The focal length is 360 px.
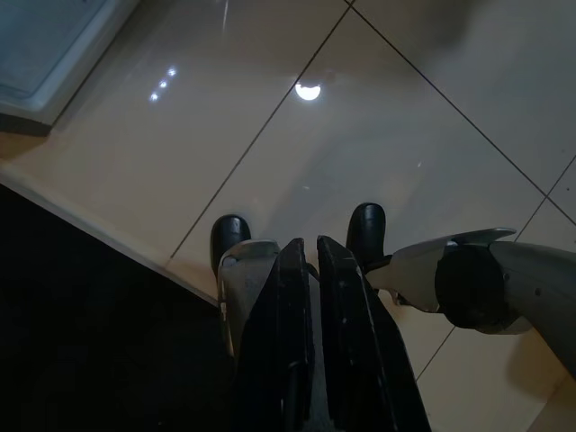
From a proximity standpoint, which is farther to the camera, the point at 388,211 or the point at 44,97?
the point at 388,211

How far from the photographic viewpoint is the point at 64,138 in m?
0.56

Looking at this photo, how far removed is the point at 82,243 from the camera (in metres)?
0.58

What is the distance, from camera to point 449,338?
0.77 meters

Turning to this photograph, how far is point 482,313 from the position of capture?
0.32 m

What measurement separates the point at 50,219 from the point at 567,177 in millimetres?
1007

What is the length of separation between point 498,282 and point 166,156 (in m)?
0.51

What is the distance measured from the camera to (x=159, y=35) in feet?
1.84

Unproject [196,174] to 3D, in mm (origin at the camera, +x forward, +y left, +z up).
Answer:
(613, 155, 73)

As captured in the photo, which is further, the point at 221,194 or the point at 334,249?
the point at 221,194

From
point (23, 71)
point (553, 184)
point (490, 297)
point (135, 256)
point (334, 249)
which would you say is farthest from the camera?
point (553, 184)

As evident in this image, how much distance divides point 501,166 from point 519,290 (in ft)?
1.77

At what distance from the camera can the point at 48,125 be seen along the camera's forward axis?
508 mm

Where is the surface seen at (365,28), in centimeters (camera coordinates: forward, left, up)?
(62.4, -13.6, 32.9)

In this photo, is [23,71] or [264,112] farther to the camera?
[264,112]

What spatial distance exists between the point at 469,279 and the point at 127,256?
1.682 feet

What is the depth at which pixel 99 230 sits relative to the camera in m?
0.59

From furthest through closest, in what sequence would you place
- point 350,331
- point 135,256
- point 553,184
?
point 553,184, point 135,256, point 350,331

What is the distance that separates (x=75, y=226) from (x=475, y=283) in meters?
0.57

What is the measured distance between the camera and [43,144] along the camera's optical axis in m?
0.55

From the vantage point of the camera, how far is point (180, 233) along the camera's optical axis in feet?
2.03

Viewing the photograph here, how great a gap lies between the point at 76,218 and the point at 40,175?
83 millimetres

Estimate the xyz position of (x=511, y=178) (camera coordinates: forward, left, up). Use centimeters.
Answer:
(73.6, -46.1, 7.9)
